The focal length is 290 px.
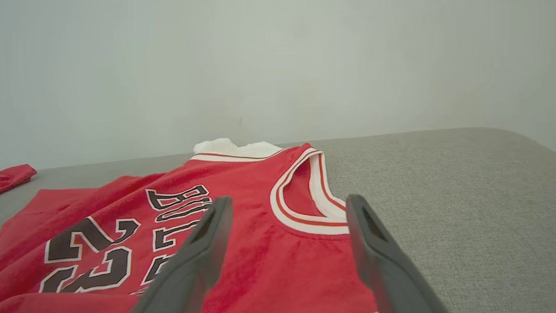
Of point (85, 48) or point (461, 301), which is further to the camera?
point (85, 48)

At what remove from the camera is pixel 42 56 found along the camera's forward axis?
0.680 meters

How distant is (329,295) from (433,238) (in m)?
0.109

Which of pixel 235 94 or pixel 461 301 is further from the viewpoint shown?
pixel 235 94

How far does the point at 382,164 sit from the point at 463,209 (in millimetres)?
119

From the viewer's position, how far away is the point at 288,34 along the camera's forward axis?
60.8cm

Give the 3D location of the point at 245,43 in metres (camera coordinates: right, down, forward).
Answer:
(-0.064, -0.230, 0.623)

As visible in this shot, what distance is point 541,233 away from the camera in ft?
0.710

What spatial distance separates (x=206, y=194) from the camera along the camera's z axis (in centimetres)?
32.6

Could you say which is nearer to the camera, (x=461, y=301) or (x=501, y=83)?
(x=461, y=301)

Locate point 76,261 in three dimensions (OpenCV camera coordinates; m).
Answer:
(-0.189, 0.097, 0.263)

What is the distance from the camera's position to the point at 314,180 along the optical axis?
1.086ft

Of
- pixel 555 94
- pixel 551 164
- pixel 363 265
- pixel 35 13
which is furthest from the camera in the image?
pixel 35 13

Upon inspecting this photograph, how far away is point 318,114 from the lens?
2.161 ft

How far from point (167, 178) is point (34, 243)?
0.141 meters

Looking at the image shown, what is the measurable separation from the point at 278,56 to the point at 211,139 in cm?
24.7

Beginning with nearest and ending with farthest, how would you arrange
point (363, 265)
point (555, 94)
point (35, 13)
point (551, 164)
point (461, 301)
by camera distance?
point (363, 265), point (461, 301), point (551, 164), point (555, 94), point (35, 13)

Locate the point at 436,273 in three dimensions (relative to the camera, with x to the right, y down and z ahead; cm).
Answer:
(12.2, 8.9, 19.8)

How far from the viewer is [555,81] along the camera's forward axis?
57.1 cm

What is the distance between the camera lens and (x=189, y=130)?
0.708 m

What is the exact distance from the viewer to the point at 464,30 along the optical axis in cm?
56.6

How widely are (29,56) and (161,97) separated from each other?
0.304 meters

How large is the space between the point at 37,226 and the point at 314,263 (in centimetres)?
28.5
